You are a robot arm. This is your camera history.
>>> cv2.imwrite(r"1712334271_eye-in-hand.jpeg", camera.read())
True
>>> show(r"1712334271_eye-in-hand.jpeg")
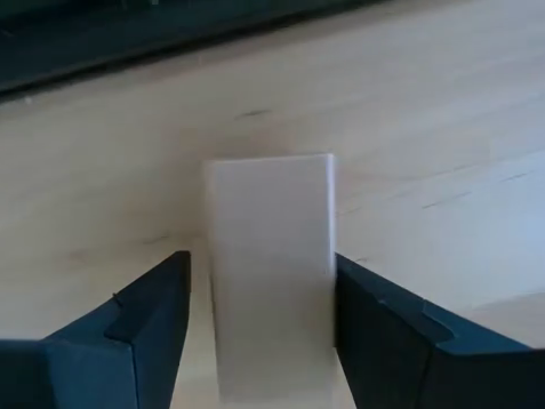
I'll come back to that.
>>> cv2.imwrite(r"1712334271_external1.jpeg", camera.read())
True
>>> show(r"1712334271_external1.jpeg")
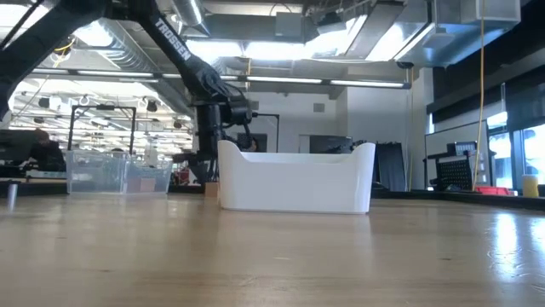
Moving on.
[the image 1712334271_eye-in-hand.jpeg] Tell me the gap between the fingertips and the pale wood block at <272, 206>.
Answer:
3.0 centimeters
